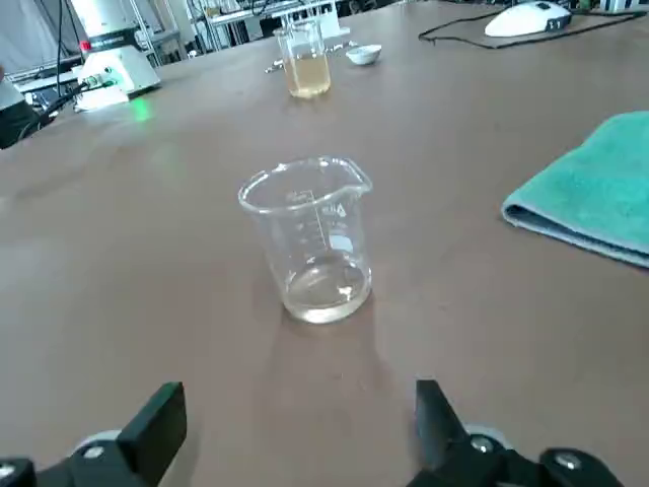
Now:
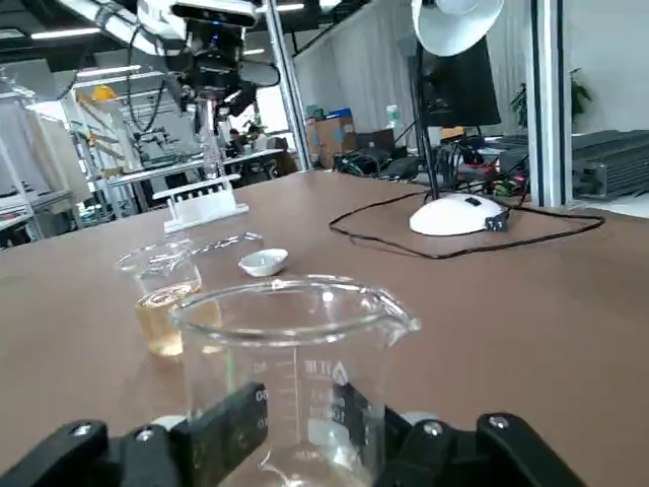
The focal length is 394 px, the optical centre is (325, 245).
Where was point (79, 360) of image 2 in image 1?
[247, 102]
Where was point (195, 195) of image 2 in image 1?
[304, 16]
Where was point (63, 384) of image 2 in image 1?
[243, 109]
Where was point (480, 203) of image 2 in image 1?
[549, 7]
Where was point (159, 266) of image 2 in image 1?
[301, 33]
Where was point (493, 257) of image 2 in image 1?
[539, 45]
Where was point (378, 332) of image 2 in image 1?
moved
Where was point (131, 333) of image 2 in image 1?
[275, 92]
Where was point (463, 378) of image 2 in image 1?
[479, 91]
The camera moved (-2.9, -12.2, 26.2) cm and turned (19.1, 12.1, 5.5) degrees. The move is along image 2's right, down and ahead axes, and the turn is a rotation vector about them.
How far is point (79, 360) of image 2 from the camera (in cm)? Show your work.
Match in image 1: (247, 102)
Lens distortion: small
With the camera's turn undone = (247, 102) rotated by (-19.1, -12.1, -5.5) degrees = (155, 247)
Shift in y = 247 - 360 = -113 px
Pixels from centre = 247 - 245 = 2 px
Depth = (focal length * move down - pixels from centre * move ahead) / shift = (394 * (-12.2) - 2 * 26.2) / (-113) = (-4806.8 - 52.4) / (-113) = -4859.2 / (-113) = 43.0 cm
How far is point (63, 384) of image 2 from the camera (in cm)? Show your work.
Match in image 1: (243, 109)
Lens distortion: small
With the camera's turn undone = (243, 109) rotated by (-19.1, -12.1, -5.5) degrees = (151, 254)
Shift in y = 254 - 384 = -130 px
Pixels from centre = 254 - 245 = 9 px
Depth = (focal length * move down - pixels from centre * move ahead) / shift = (394 * (-12.2) - 9 * 26.2) / (-130) = (-4806.8 - 235.8) / (-130) = -5042.6 / (-130) = 38.8 cm
